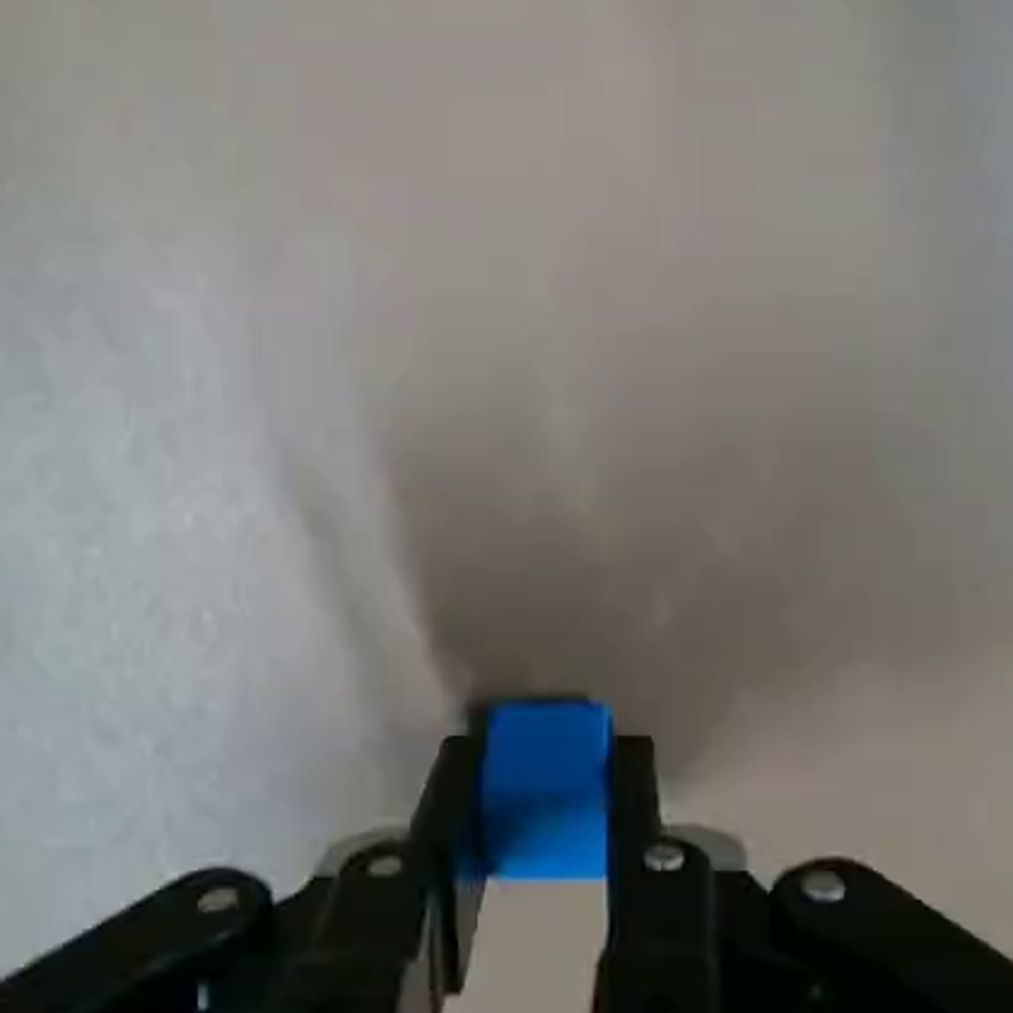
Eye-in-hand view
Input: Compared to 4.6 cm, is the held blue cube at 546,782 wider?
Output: No.
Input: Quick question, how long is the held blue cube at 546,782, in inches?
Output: Best guess, 1.1 in.
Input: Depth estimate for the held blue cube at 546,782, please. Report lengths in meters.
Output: I'd say 0.135 m.
